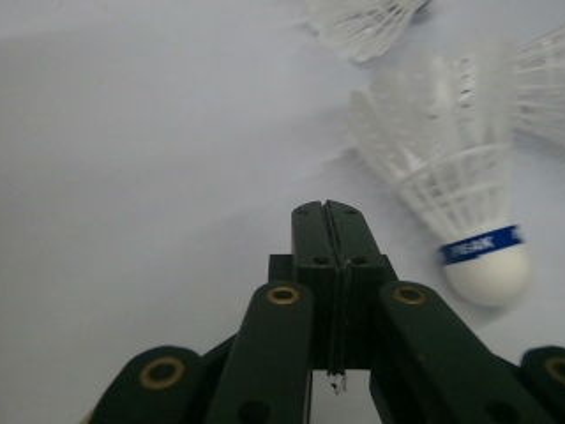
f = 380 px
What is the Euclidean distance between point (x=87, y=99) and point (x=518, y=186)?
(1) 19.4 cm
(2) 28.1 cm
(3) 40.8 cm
(1) 19.4 cm
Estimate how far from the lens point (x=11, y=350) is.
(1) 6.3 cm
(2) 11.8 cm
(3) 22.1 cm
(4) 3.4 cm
(2) 11.8 cm
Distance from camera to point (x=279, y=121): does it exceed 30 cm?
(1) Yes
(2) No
(2) No
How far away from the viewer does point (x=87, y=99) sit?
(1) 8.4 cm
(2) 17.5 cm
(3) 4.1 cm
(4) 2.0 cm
(2) 17.5 cm
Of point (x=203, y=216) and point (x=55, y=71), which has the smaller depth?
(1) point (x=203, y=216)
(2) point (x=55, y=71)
(1) point (x=203, y=216)
